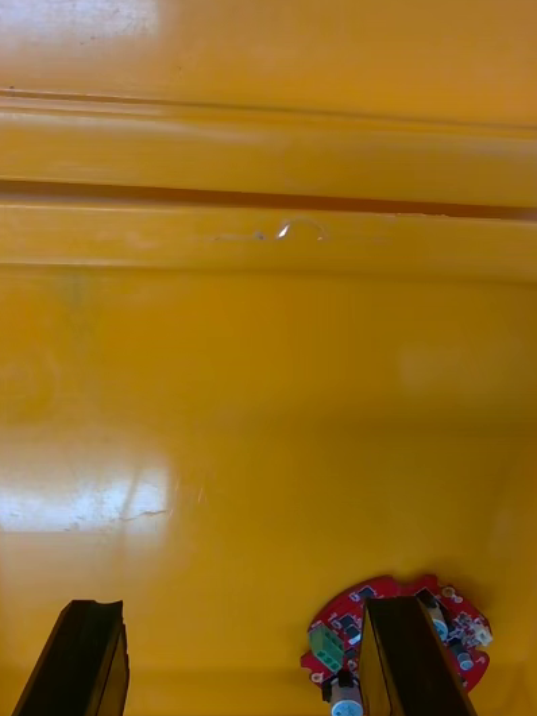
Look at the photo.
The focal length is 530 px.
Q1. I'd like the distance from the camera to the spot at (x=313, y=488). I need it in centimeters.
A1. 23.3

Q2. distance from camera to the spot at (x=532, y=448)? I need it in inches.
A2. 9.1

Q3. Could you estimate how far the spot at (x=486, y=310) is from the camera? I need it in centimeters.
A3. 20.6

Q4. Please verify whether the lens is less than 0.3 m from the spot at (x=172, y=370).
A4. Yes

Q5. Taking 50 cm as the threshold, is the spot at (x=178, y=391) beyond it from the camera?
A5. No

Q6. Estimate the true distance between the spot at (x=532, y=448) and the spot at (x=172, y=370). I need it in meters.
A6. 0.158

